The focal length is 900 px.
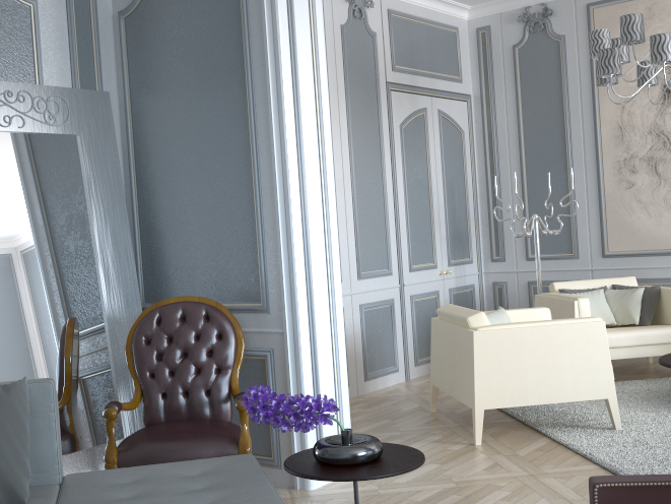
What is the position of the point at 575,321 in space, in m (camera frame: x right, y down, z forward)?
(1.16, 0.34, 4.47)

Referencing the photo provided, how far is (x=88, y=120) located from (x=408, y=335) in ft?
9.97

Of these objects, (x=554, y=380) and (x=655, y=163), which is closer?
(x=554, y=380)

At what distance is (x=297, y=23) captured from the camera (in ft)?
12.5

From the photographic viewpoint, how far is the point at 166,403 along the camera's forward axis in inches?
145

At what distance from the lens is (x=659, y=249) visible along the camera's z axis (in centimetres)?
645

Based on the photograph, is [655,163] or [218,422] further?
[655,163]

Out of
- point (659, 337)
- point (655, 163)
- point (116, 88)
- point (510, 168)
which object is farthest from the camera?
point (510, 168)

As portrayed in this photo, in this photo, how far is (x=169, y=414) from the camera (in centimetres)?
368

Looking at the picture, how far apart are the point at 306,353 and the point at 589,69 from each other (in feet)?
12.8

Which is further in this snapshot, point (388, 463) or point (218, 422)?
point (218, 422)

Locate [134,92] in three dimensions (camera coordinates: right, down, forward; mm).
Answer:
(-953, -754, 4220)

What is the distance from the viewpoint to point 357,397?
5748 mm

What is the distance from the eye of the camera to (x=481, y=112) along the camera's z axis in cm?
718

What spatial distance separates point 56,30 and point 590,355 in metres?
2.94

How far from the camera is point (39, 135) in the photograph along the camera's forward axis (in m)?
3.84

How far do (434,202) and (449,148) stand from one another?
1.59 feet

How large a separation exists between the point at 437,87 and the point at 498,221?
3.62ft

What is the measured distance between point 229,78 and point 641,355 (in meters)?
3.25

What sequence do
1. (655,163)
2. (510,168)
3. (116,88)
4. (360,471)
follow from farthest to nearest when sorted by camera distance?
(510,168) > (655,163) > (116,88) > (360,471)

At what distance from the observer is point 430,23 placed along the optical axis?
673 cm

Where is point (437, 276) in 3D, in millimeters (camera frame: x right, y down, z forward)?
(743, 183, 6671)

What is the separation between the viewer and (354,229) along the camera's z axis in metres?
5.85
